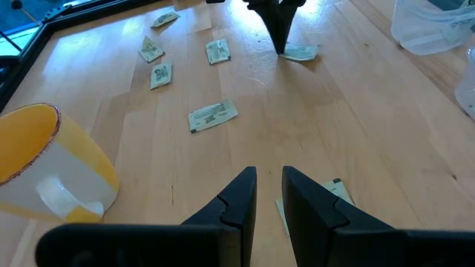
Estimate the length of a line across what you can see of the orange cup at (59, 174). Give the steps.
Real size ≈ 8.4 cm
Edge pixels: (59, 113), (59, 219)
Apparent size = 219 - 113 = 106 px
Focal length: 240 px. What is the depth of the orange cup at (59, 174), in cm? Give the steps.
Depth = focal length × real size / apparent size = 240 × 8.4 / 106 = 19.0 cm
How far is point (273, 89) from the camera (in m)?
0.31
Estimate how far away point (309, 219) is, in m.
0.07
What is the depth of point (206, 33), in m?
0.43
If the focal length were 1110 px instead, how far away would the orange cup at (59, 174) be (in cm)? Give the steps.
Depth = focal length × real size / apparent size = 1110 × 8.4 / 106 = 88.0 cm
